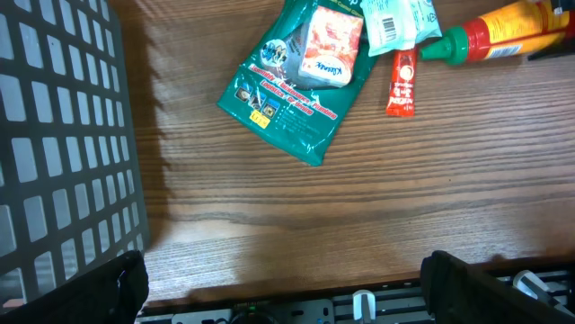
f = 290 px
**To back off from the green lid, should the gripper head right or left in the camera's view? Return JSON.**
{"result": "left"}

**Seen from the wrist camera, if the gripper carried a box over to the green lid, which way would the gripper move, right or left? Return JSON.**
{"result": "right"}

